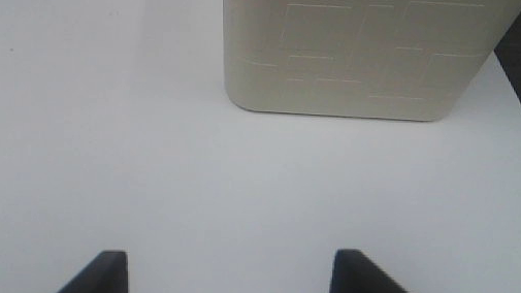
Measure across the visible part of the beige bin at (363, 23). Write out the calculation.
Real size ~ 19.9 cm
Edges: (223, 23), (512, 23)
Size in pixels = 512 - 223 = 289 px
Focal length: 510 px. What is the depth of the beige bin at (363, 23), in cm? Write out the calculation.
Depth = focal length * real size / size in pixels = 510 * 19.9 / 289 = 35.1 cm
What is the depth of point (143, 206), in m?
0.39
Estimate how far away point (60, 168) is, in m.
0.41
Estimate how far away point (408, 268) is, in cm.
37.6
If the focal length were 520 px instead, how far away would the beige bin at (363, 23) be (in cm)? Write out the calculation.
Depth = focal length * real size / size in pixels = 520 * 19.9 / 289 = 35.8 cm
